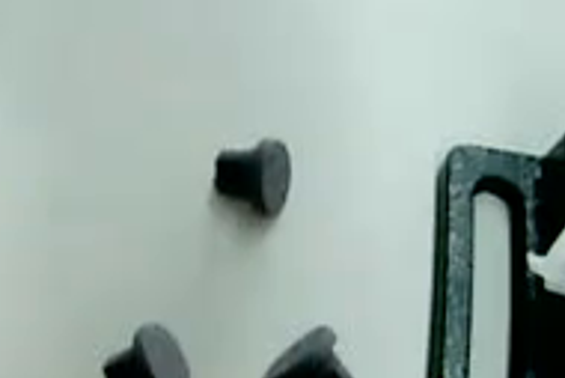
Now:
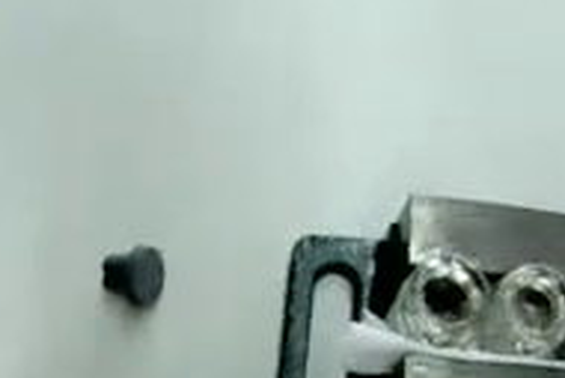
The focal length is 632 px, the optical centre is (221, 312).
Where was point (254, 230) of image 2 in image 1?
[383, 142]
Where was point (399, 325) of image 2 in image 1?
out of view
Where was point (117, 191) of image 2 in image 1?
[225, 84]
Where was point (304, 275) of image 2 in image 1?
[459, 189]
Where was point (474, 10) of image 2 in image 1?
out of view
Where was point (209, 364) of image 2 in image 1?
[351, 290]
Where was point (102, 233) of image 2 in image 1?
[208, 130]
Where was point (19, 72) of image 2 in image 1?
out of view
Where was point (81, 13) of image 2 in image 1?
out of view
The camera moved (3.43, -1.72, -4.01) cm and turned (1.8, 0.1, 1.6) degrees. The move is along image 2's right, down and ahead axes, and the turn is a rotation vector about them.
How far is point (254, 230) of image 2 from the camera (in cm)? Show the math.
Match in image 1: (383, 142)
Lens distortion: too large to triangulate
Depth ≈ 20.1 cm
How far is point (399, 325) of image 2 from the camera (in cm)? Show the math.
Match in image 1: out of view, so can't triangulate
Depth ≈ 14.2 cm
